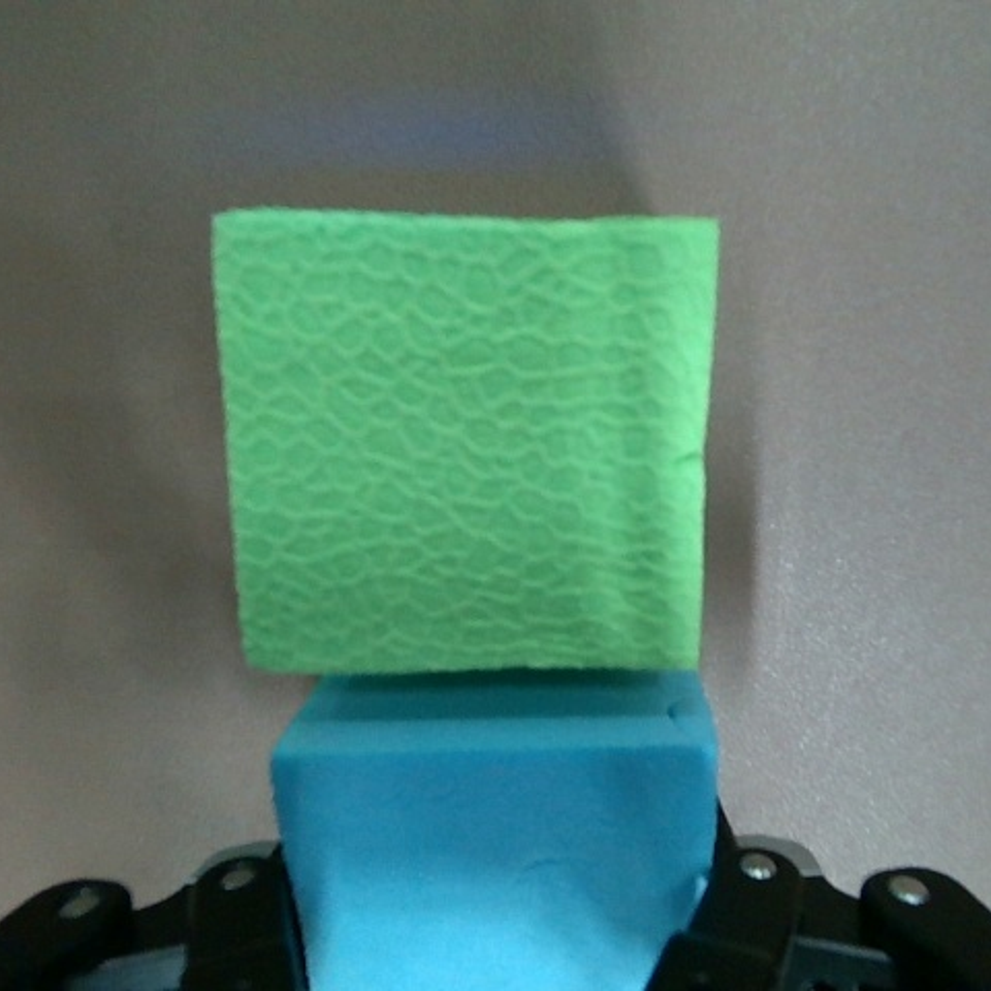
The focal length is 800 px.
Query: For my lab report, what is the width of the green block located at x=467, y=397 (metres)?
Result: 0.058
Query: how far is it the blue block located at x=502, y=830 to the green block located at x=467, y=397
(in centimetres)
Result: 5.5
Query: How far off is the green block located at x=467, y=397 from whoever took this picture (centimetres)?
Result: 9.6
